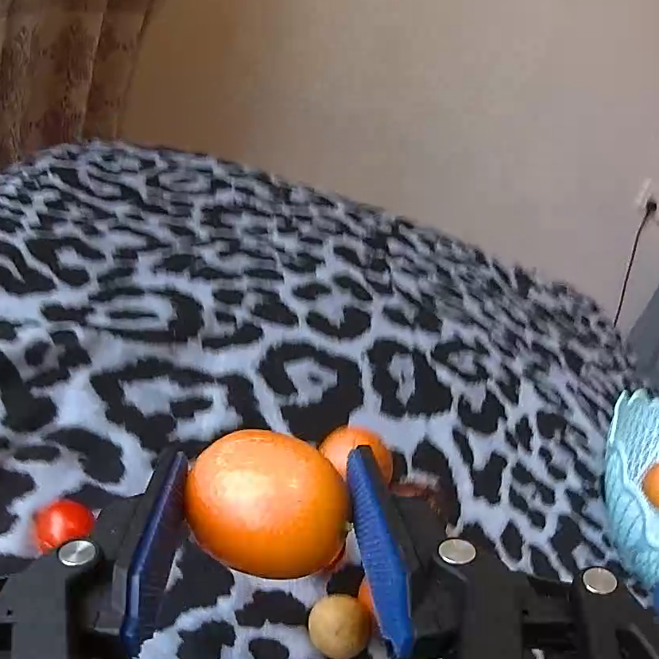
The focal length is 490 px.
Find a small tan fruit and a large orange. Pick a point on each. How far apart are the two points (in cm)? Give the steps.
Small tan fruit: pixel (340, 622), depth ≈ 16.8 cm
Large orange: pixel (265, 503), depth ≈ 10.2 cm
Offset across the image ≈ 8.3 cm
Depth offset = 16.8 − 10.2 = 6.6 cm
Total distance = √(offset across the image² + depth offset²) = √(8.3² + 6.6²) = 10.6 cm
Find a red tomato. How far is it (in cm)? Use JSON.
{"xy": [62, 521], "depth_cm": 16.7}
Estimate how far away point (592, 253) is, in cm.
120.0
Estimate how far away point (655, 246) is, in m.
1.140
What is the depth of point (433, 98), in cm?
108.4
